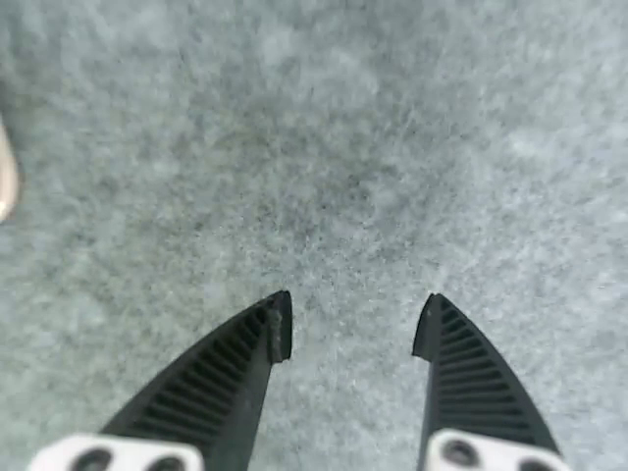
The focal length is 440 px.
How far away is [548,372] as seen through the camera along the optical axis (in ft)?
0.519

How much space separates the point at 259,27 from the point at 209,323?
95 mm

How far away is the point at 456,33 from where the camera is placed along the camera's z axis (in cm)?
13.6

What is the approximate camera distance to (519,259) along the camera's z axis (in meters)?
0.150

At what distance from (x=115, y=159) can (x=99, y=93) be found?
0.79 inches

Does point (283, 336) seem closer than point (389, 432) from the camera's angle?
Yes

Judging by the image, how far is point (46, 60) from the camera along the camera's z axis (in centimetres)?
13.3

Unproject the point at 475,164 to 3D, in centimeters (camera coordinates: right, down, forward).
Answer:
(4.9, -2.3, 14.3)

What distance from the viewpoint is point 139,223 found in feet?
0.468

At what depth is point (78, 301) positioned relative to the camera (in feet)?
0.479

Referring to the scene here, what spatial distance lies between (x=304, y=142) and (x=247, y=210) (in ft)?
0.093

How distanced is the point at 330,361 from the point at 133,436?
0.275 ft

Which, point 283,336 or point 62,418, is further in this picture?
point 62,418

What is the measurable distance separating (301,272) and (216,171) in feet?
0.140

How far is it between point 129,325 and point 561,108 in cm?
15.8

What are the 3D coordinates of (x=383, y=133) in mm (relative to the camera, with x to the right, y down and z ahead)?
(19, -32, 140)

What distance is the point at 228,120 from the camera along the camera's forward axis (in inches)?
5.43

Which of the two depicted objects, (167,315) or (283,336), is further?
(167,315)

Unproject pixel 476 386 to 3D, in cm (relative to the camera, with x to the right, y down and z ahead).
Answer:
(3.2, 3.1, 9.1)

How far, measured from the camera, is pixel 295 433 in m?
0.159

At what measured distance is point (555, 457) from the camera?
72mm
